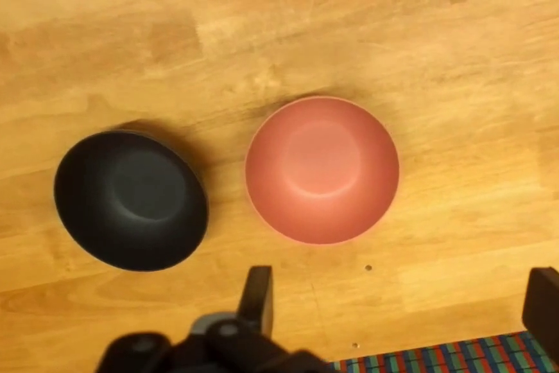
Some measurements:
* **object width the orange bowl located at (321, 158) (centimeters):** 17
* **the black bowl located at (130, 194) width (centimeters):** 17
